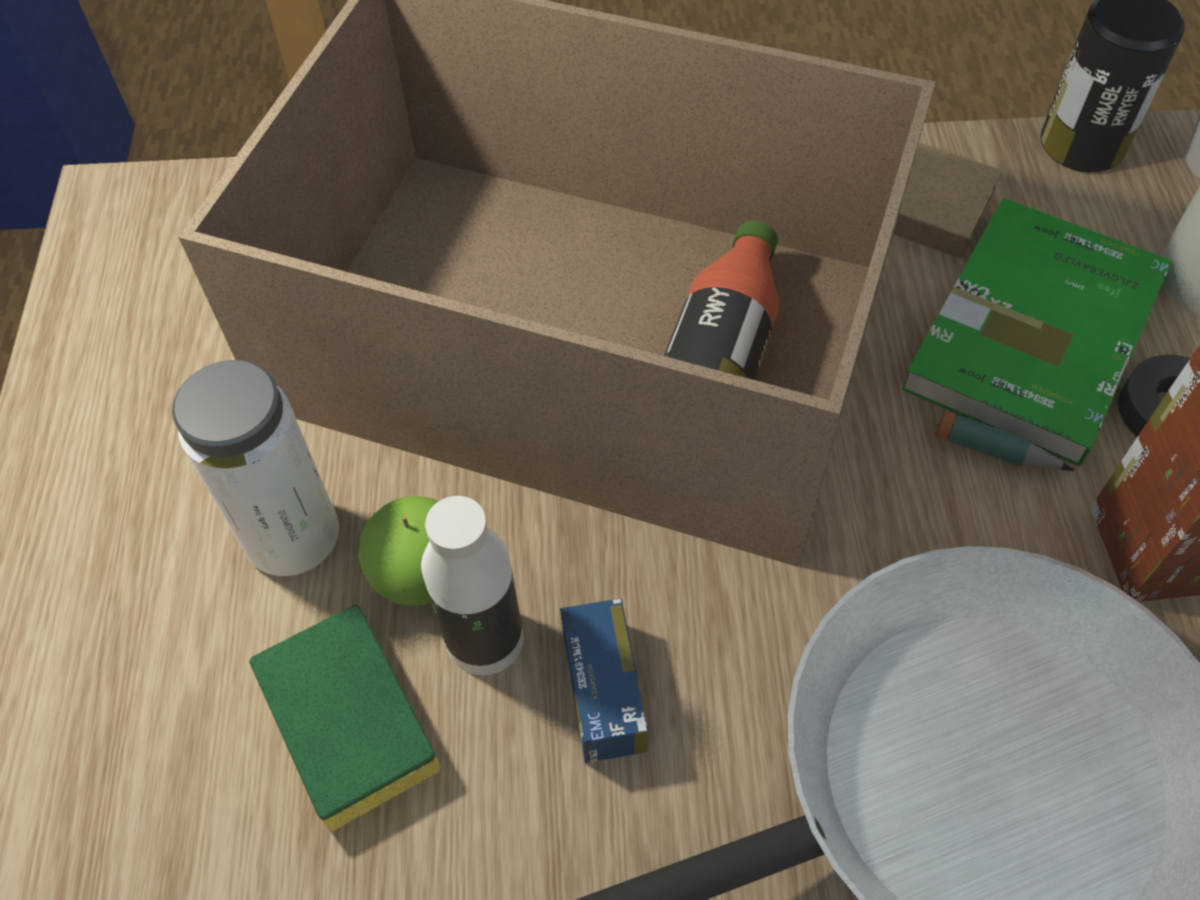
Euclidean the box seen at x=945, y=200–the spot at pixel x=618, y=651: 44cm
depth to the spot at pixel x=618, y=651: 67cm
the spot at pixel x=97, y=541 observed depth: 75cm
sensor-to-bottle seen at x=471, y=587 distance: 61cm
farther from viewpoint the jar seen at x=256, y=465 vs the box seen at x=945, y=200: the box
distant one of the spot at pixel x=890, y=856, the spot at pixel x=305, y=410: the spot at pixel x=305, y=410
